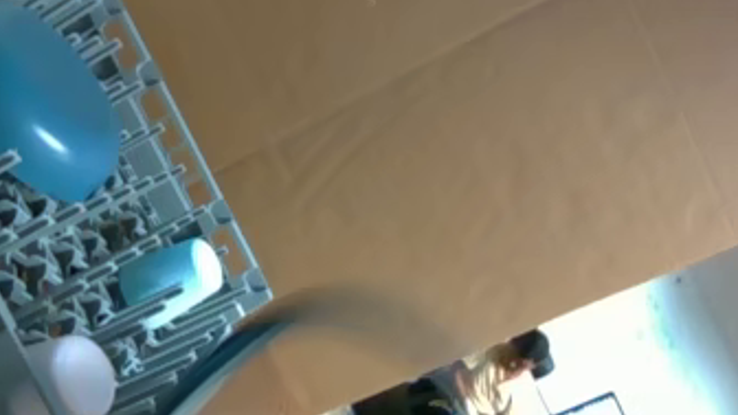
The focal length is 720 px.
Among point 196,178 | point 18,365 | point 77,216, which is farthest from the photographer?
point 196,178

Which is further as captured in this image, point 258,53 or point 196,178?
point 258,53

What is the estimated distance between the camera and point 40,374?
1.269ft

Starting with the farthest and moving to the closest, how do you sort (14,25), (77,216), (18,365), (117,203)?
(117,203), (77,216), (14,25), (18,365)

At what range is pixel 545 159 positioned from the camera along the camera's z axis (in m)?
1.006

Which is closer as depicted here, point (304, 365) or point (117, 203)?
point (117, 203)

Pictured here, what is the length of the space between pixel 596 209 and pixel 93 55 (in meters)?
0.683

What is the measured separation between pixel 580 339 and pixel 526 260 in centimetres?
292.1

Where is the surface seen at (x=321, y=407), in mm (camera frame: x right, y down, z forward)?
(-76, 312, 1106)

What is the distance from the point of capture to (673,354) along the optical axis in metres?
3.761

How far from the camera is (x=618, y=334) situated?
147.91 inches

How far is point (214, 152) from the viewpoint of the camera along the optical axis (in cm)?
102.7

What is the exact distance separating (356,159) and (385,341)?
27.7 cm

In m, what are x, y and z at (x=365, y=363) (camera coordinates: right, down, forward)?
(-0.009, 0.237, 1.087)

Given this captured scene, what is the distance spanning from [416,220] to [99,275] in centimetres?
51.0

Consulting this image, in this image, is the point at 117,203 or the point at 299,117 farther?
the point at 299,117

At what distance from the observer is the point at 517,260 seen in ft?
3.406

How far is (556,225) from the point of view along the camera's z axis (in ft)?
3.364

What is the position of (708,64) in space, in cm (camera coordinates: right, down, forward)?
(42.1, -17.9, 97.1)

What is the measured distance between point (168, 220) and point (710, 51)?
0.710 metres

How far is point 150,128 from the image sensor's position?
0.827 meters

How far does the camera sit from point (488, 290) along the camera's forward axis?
3.450 ft

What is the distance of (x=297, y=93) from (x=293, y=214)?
17.4cm
